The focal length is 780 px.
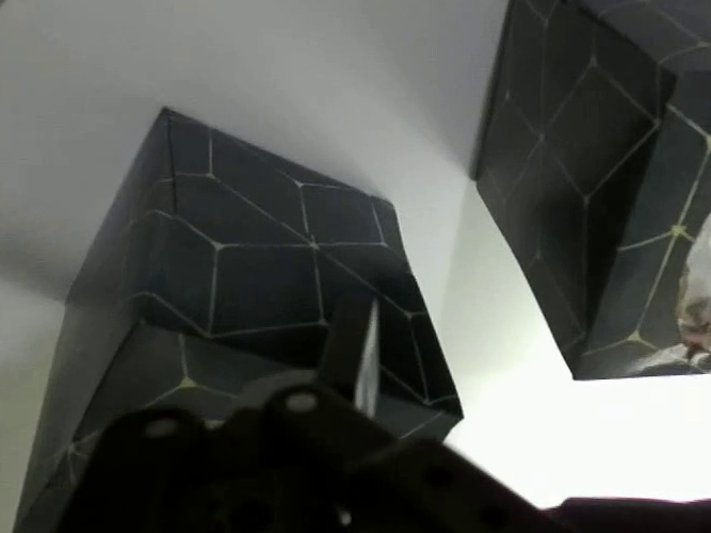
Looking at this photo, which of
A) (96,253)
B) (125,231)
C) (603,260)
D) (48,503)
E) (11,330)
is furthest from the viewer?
(11,330)

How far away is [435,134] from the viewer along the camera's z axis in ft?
1.13

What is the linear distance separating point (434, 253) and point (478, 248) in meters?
0.02

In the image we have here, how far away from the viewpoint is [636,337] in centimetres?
24.7

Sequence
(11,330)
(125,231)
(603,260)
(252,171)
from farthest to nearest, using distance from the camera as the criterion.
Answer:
(11,330) → (252,171) → (125,231) → (603,260)

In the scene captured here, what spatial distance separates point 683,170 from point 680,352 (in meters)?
0.07

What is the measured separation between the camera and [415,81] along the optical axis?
0.33 metres

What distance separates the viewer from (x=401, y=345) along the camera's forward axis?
27.1 cm

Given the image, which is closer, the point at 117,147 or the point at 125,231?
the point at 125,231

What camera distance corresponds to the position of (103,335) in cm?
25.3

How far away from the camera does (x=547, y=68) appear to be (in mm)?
272

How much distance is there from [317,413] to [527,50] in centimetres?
21.8

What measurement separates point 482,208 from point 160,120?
5.95 inches

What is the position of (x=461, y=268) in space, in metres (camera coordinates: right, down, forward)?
(0.054, 0.001, 0.393)

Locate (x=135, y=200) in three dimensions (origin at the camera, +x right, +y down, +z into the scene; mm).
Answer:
(-81, -25, 300)

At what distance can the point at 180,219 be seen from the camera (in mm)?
262

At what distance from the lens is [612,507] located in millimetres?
92

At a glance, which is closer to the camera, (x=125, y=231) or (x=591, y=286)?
(x=591, y=286)

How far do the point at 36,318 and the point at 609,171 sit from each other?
27.2 cm

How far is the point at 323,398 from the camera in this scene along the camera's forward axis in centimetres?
11.8

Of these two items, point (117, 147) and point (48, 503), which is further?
point (117, 147)

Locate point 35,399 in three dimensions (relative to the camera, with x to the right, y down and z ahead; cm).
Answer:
(-15.7, 6.6, 40.8)

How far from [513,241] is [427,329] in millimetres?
52
